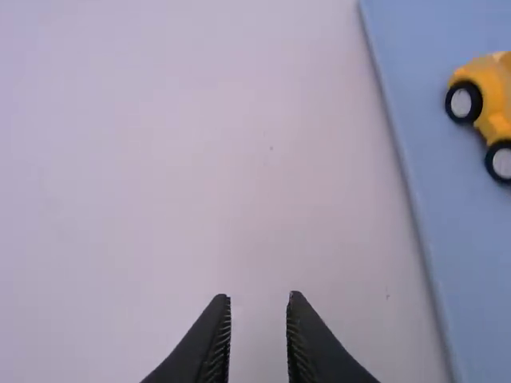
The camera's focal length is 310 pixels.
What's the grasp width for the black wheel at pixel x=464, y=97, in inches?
Around 0.9 inches, I'd say.

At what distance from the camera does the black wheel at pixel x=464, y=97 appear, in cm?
Roughly 20.4 centimetres from the viewpoint.

